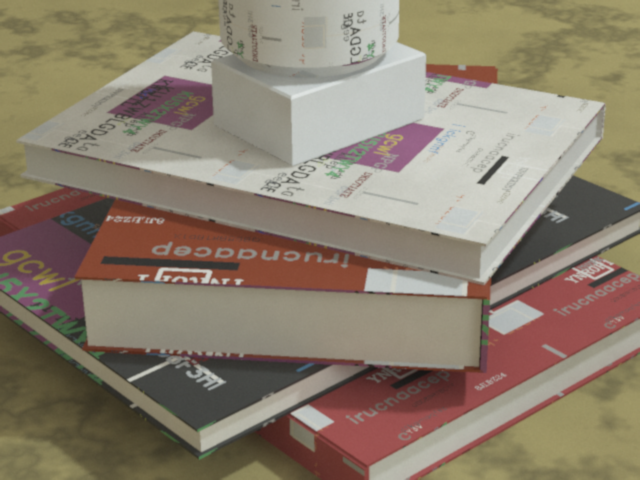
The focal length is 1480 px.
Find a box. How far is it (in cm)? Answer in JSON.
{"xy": [318, 104], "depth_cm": 49.1}
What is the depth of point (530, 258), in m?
0.52
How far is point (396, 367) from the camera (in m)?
0.46
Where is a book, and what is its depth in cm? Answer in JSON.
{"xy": [344, 198], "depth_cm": 47.3}
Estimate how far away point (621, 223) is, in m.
0.55
